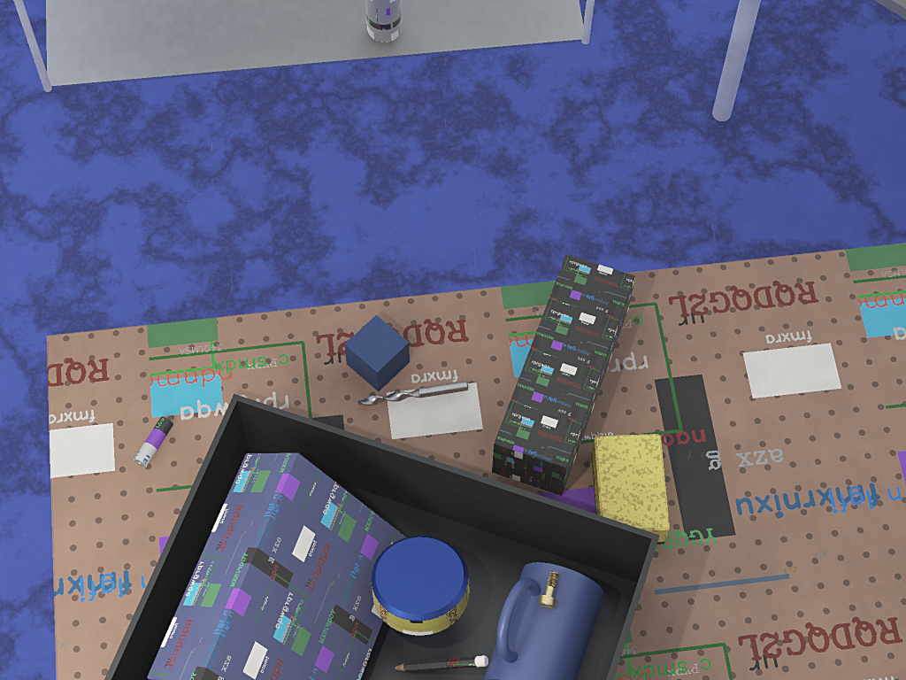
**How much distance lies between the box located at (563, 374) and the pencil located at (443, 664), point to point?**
29 cm

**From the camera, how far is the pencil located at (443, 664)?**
159 cm

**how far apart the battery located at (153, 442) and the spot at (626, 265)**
104 cm

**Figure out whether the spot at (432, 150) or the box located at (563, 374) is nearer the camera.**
the box located at (563, 374)

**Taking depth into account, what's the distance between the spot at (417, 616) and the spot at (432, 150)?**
124 cm

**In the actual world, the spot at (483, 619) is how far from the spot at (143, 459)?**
36 cm

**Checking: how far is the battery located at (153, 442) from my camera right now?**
170 cm

